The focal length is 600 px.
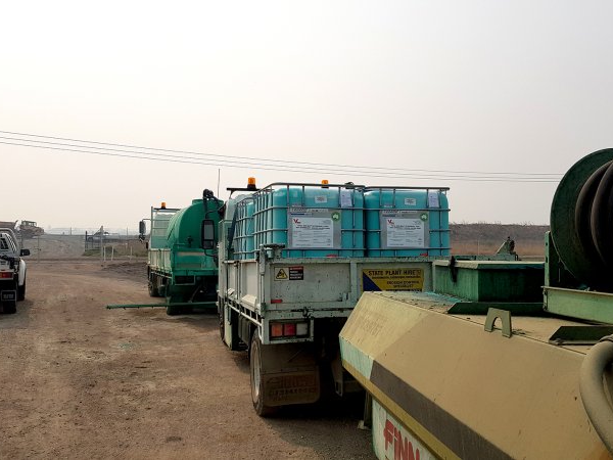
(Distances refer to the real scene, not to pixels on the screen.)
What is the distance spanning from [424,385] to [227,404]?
5284mm

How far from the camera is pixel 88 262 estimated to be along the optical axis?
1700 inches

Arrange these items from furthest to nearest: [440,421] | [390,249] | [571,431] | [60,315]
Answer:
[60,315], [390,249], [440,421], [571,431]

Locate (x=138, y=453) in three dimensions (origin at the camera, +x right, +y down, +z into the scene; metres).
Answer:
(-1.62, 2.15, 5.86)

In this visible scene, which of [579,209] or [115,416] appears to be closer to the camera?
[579,209]

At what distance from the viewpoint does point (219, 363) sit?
10.1 meters

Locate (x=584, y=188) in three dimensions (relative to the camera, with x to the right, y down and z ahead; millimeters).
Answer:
(1472, -219, 3128)

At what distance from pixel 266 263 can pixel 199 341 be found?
6248 millimetres

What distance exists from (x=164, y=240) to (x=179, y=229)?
13.7 feet

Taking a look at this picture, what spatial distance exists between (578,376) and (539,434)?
23cm

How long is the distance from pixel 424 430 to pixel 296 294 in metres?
4.11

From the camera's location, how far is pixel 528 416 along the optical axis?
6.36ft

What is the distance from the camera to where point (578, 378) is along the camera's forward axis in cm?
176

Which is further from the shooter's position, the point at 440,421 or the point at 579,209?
the point at 579,209

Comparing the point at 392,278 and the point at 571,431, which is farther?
the point at 392,278

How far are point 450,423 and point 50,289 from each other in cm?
2264

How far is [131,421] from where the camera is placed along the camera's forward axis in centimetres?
688

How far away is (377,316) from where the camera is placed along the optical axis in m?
4.07

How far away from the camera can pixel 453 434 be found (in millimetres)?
2377

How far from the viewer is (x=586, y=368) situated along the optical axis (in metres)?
1.61

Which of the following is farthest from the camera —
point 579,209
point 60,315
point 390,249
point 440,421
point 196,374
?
point 60,315

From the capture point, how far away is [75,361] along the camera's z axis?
10.2 metres

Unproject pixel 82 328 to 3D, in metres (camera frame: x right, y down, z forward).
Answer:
(-5.11, 2.25, 13.94)
